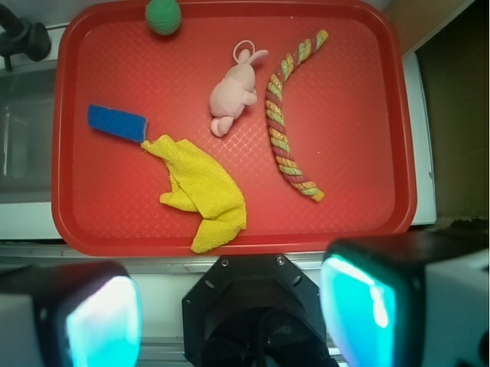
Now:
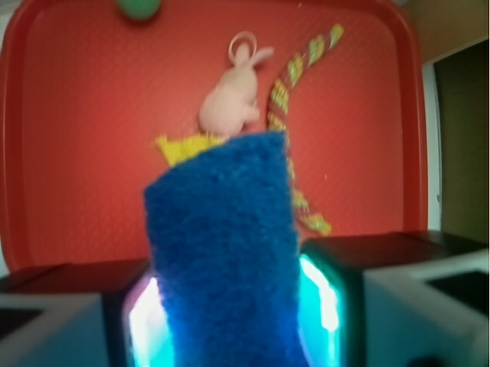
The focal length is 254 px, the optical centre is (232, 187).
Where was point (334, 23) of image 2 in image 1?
[321, 29]
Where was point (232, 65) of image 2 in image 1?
[236, 64]
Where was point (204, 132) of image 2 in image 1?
[214, 117]
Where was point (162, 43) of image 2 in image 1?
[182, 52]
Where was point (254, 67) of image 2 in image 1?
[253, 65]
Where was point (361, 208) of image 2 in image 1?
[353, 180]
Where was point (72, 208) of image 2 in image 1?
[109, 177]
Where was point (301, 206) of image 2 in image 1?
[295, 175]
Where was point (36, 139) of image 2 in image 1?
[85, 124]
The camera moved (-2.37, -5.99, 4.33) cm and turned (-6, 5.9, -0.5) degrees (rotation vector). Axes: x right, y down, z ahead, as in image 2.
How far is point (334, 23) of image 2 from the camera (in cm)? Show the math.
In image 1: (321, 29)
Lens distortion: too large to triangulate
Estimated depth ≈ 24.5 cm
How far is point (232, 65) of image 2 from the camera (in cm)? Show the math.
In image 1: (236, 64)
Lens distortion: small
Without the rotation = (236, 64) rotated by (6, -5.9, 0.5) degrees = (210, 29)
Shift in y = 29 − 65 = -36 px
Pixels from centre = 29 − 187 = -158 px
Depth = (focal length × move down − pixels from centre × move ahead) ÷ shift = (254 × (-5.99) − (-158) × 4.33) ÷ (-36) = (-1521.46 − (-684.14)) ÷ (-36) = -837.32 ÷ (-36) = 23.3 cm
